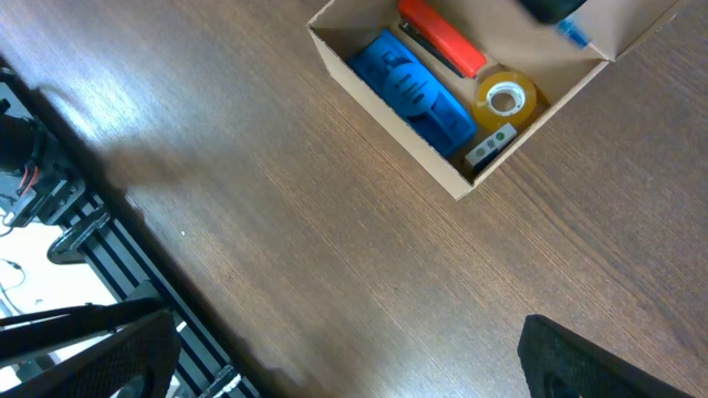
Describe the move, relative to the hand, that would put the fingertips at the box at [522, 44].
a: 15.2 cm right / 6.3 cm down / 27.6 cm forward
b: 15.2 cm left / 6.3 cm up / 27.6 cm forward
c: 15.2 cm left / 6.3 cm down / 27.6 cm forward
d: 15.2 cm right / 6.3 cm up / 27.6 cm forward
d: 15.2 cm right / 6.3 cm up / 27.6 cm forward
